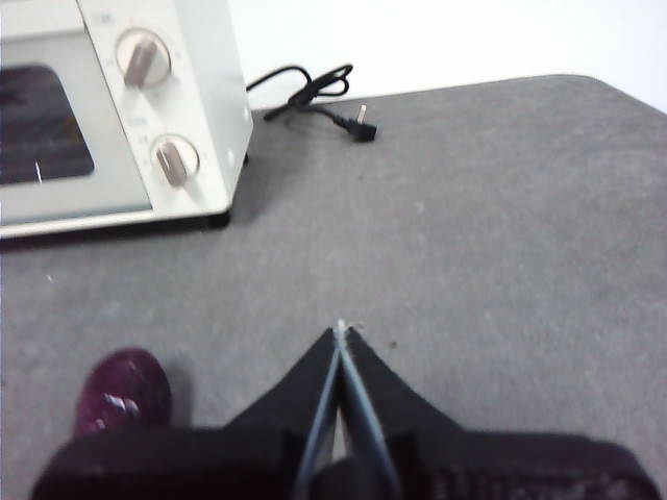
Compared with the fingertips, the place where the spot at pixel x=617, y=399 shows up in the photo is lower.
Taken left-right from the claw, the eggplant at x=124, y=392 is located 10.9 cm to the left.
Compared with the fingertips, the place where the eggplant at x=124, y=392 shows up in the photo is lower.
